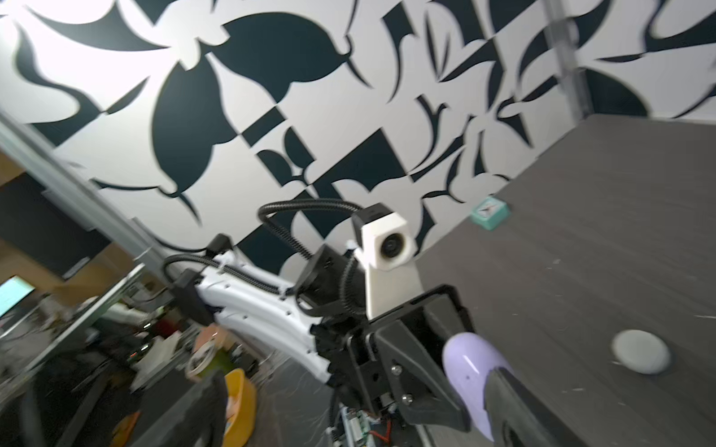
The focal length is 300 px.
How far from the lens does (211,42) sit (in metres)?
0.550

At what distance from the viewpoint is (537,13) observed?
694 millimetres

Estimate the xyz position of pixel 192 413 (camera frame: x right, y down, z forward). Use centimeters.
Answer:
(-4.1, 4.4, 7.7)

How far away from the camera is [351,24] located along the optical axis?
600mm

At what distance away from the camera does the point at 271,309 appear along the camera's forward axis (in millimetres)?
390

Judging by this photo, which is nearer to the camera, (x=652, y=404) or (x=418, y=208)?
(x=652, y=404)

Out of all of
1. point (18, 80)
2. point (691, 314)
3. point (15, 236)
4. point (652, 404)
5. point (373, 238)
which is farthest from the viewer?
point (15, 236)

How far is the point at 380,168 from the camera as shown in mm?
728

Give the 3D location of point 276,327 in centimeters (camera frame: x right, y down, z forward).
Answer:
(-10.9, 13.0, 40.7)

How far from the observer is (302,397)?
2.139 feet

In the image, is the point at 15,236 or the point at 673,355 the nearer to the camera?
the point at 673,355

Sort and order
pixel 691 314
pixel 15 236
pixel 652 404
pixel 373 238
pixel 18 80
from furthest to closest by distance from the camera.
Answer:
pixel 15 236, pixel 18 80, pixel 691 314, pixel 652 404, pixel 373 238

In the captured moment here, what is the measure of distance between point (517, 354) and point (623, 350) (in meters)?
0.130

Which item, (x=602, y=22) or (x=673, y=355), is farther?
(x=602, y=22)

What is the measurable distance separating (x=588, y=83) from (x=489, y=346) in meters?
0.864

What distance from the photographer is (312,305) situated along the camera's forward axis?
0.311 meters

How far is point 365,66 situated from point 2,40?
61.4 centimetres

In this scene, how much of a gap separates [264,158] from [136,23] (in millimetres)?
297

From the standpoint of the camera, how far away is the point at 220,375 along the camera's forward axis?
3.65 inches

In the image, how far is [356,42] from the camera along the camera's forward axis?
614 mm

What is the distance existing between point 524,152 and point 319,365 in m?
0.737

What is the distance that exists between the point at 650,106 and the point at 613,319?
20.18 inches

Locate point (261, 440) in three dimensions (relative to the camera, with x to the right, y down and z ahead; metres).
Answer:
(-0.197, 0.415, 0.635)
